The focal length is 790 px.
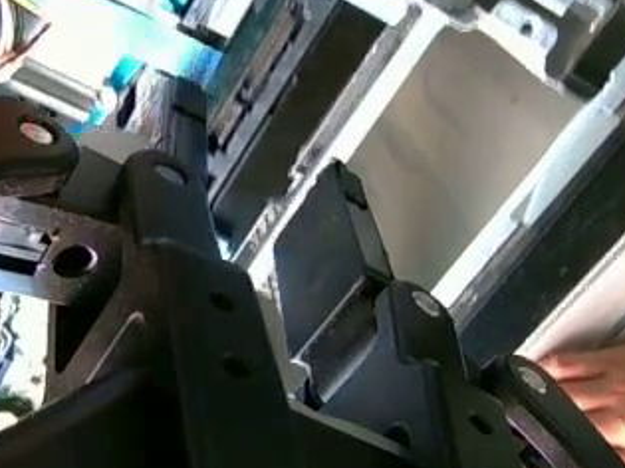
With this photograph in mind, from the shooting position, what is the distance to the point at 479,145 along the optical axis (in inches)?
9.78

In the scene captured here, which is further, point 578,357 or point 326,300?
point 578,357

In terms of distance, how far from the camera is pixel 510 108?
239mm

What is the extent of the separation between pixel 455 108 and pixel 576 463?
0.575 ft

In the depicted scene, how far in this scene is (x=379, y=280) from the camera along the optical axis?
0.13 m

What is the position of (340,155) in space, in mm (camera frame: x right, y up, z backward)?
(6, 19, -192)

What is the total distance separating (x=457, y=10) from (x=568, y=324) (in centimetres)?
30.5

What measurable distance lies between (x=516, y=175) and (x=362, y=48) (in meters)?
0.07

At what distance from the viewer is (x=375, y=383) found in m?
0.12

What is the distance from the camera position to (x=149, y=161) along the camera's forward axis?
0.12 meters

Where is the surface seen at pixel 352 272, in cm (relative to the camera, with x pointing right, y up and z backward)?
(0.6, -0.6, -13.2)

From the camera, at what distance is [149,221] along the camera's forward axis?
0.335 feet

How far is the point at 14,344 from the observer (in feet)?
1.19

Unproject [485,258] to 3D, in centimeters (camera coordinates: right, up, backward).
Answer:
(4.1, -0.6, -19.8)

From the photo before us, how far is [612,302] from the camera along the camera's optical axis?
1.449 feet

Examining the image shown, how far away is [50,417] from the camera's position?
0.243 feet

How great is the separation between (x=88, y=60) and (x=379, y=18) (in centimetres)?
17.6

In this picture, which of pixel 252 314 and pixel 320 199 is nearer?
pixel 252 314

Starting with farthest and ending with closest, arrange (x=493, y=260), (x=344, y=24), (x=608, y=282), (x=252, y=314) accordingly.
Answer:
(x=608, y=282)
(x=493, y=260)
(x=344, y=24)
(x=252, y=314)

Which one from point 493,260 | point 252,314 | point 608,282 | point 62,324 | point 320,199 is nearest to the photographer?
point 252,314

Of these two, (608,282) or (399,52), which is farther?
(608,282)

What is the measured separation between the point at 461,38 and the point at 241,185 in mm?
126

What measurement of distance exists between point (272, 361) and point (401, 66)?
11.3 centimetres
